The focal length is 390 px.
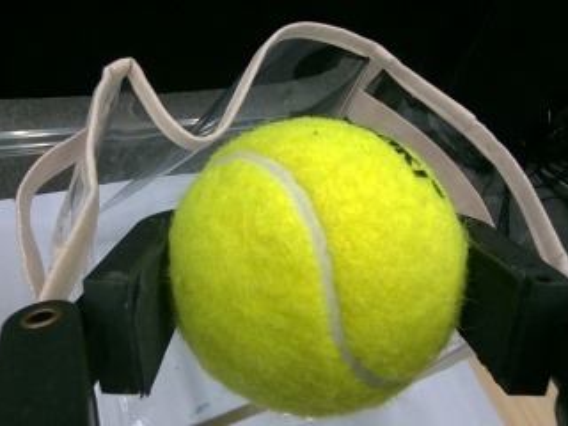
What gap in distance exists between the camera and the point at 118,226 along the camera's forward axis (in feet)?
1.191

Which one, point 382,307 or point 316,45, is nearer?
point 382,307

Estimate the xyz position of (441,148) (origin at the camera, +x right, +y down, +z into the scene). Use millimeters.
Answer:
(109, -45, 271)

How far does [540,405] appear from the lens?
384 millimetres

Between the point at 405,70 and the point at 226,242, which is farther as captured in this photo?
the point at 405,70

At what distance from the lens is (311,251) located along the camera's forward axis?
0.208 ft

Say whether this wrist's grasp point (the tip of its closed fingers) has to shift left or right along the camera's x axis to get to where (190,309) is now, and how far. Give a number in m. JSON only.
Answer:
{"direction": "left", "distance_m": 0.025}

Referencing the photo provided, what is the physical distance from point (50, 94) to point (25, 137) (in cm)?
17.1

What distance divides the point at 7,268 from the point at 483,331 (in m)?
0.365

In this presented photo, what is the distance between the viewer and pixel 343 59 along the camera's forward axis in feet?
0.845

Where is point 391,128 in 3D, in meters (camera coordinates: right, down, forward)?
(0.076, -0.060, 0.275)

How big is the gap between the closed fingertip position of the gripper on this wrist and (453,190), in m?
0.191

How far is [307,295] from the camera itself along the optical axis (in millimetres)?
64

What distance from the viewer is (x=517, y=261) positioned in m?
0.075

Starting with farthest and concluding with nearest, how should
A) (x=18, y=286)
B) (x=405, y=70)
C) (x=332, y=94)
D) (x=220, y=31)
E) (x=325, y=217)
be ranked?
(x=220, y=31), (x=18, y=286), (x=332, y=94), (x=405, y=70), (x=325, y=217)

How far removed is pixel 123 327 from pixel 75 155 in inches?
6.84

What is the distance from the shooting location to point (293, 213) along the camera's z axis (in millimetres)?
65

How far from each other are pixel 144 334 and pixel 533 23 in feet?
4.659

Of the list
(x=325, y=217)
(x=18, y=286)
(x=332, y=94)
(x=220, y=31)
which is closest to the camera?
(x=325, y=217)

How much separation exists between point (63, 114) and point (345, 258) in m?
1.434

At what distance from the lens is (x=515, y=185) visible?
22.3 centimetres

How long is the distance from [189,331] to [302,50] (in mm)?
217

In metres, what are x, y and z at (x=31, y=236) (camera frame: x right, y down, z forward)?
(-0.117, 0.011, 0.175)

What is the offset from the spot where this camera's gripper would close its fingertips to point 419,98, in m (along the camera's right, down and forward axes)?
(0.080, -0.079, 0.134)

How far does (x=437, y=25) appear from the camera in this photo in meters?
1.256

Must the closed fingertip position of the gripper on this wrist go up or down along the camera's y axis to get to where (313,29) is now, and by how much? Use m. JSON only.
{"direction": "up", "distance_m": 0.120}

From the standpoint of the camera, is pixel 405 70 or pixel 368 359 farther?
pixel 405 70
